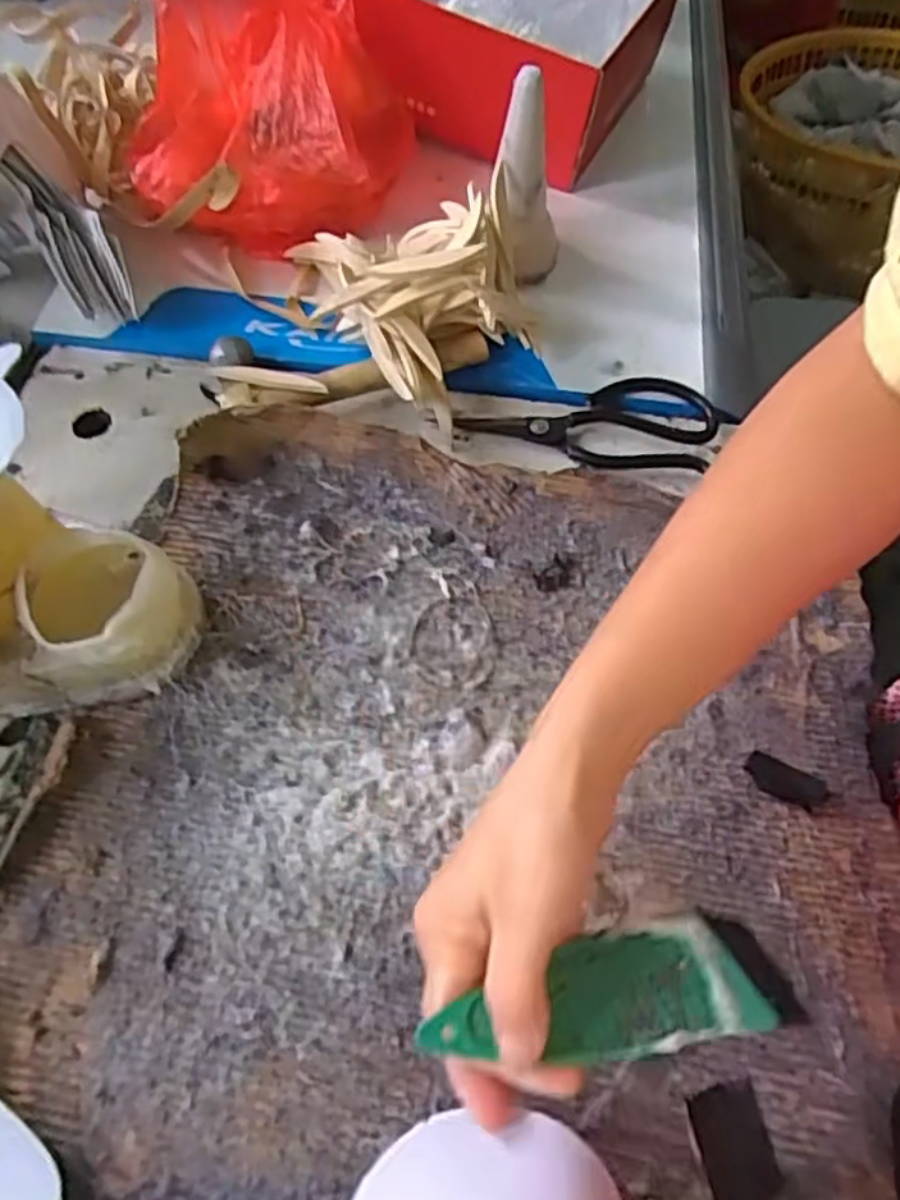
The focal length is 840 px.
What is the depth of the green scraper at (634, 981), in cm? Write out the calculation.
Edges: (415, 1035), (777, 966)
Actual size ≈ 12.7 cm
Size in pixels = √((777 − 415)² + (1035 − 966)²) = 369 px
Distance from the camera = focal length × actual size / size in pixels = 840 × 12.7 / 369 = 28.9 cm
